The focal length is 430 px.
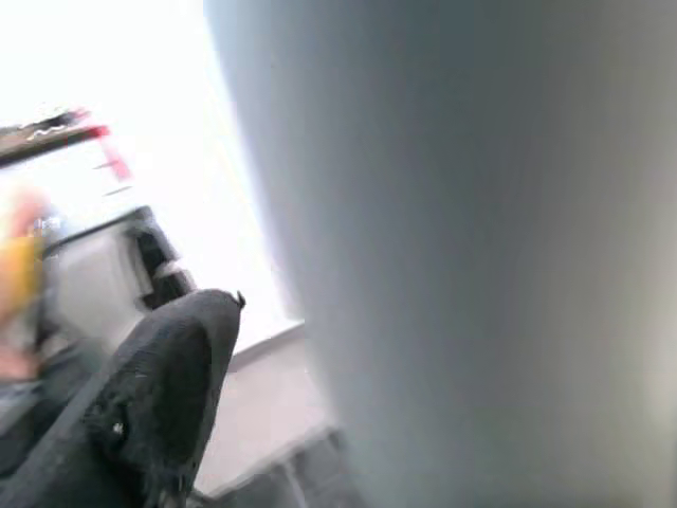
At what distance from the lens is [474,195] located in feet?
0.14

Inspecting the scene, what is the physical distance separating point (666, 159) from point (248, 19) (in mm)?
50

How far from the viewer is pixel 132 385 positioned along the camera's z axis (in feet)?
0.20

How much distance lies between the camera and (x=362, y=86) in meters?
0.04

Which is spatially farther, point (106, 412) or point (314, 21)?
point (106, 412)

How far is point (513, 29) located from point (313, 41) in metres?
0.02

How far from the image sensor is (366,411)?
70 mm

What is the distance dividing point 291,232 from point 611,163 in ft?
0.14

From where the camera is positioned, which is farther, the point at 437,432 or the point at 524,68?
the point at 437,432

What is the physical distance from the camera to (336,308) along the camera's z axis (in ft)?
0.21

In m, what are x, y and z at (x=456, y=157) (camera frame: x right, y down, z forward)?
(0.012, -0.009, 0.042)

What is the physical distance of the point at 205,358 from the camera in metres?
0.08

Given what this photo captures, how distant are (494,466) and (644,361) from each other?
2.7 cm

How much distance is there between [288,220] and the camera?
0.06m

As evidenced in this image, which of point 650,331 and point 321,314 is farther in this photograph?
point 321,314

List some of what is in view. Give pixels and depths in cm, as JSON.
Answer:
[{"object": "leg", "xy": [476, 255], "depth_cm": 4.7}]

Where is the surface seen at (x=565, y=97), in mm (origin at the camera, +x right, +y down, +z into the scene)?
(24, -16, 45)

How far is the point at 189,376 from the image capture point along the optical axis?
0.237 ft
